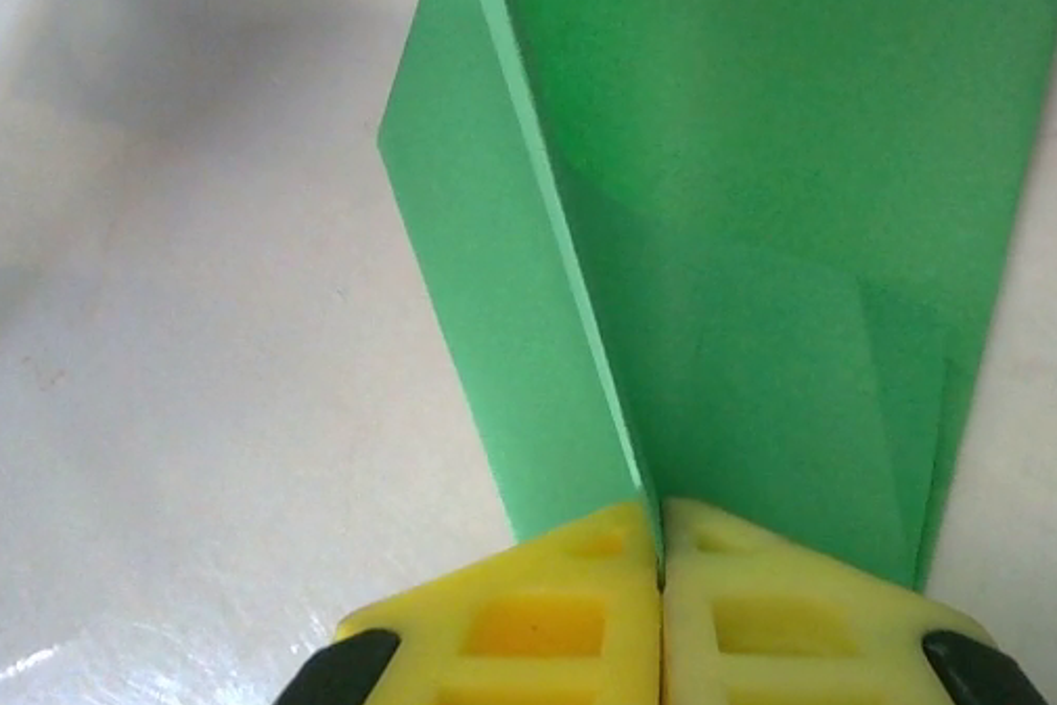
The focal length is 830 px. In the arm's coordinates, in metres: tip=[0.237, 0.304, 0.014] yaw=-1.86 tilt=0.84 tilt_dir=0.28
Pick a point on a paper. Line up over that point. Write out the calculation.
Paper: pixel (804, 65)
Spot straight below the gripper: (680, 541)
Offset right in the image ≈ 0.019 m
Offset up in the image ≈ 0.054 m
Image right, in the arm's axes = (cos(yaw), sin(yaw)) = (cos(-1.86), sin(-1.86)) = (-0.285, -0.958)
Image up, in the arm's axes = (-sin(yaw), cos(yaw)) = (0.958, -0.285)
Move = offset right × image right + offset up × image up = 0.019 × (-0.285, -0.958) + 0.054 × (0.958, -0.285) = (0.046, -0.034) m
New position = tip + move = (0.237, 0.304) + (0.046, -0.034) = (0.283, 0.270) m
Distance to move = √(0.046² + (-0.034)²) = 0.057 m
Lined up to begin with (within 0.02 m)? 0.057 ≥ 0.02, so no
